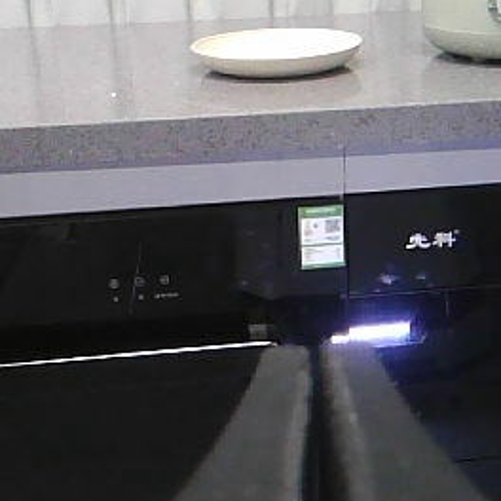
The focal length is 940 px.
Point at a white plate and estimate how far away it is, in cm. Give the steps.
Pixel: (251, 63)
Endpoints: (194, 53), (353, 53)
Apparent size = 353 − 194 = 159 px
Real size ≈ 17.4 cm
Distance from the camera = focal length × real size / apparent size = 940 × 17.4 / 159 = 102.9 cm
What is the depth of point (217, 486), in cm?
8.3
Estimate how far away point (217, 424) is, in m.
0.958
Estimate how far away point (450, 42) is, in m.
1.049
